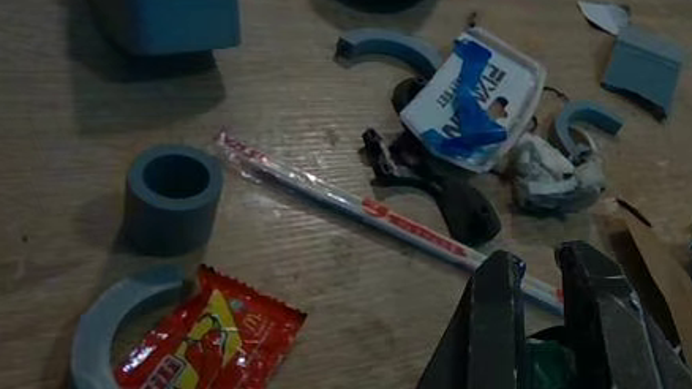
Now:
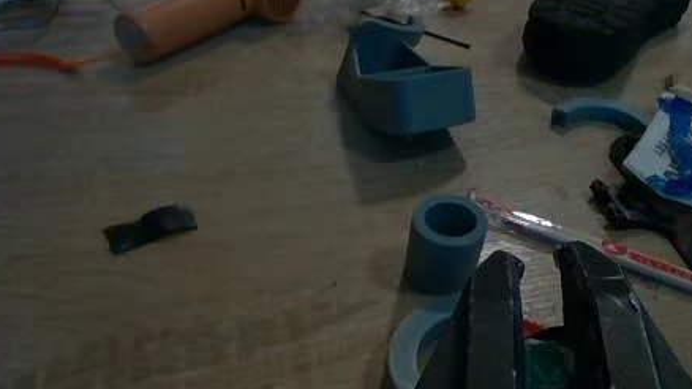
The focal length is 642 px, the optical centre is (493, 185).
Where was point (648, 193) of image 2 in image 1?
[421, 150]
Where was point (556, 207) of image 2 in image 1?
[321, 156]
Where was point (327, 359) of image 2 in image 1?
[0, 336]
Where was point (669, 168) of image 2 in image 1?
[449, 122]
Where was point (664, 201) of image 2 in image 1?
[436, 160]
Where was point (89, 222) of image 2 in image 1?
out of view
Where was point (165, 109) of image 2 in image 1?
out of view
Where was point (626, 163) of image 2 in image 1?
[404, 113]
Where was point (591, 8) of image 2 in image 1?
out of view
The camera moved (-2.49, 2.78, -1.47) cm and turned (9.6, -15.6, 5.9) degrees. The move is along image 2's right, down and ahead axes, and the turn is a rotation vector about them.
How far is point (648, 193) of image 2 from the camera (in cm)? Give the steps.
In image 1: (421, 150)
Lens distortion: small
With the camera's turn undone = (421, 150) rotated by (-9.6, 15.6, -5.9) degrees = (600, 257)
Parallax in y = 257 - 193 = 64 px
Pixels from centre = 257 - 185 = 72 px
Depth = (focal length · move down - pixels from centre · move ahead) / parallax = (642 · 2.78 - 72 · (-1.47)) / 64 = (1784.76 - (-105.84)) / 64 = 1890.6 / 64 = 29.5 cm
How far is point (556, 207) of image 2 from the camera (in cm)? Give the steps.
In image 1: (321, 156)
Lens distortion: small
With the camera's turn undone = (321, 156) rotated by (-9.6, 15.6, -5.9) degrees = (503, 272)
Parallax in y = 272 - 207 = 65 px
Pixels from centre = 272 - 185 = 87 px
Depth = (focal length · move down - pixels from centre · move ahead) / parallax = (642 · 2.78 - 87 · (-1.47)) / 65 = (1784.76 - (-127.89)) / 65 = 1912.65 / 65 = 29.4 cm
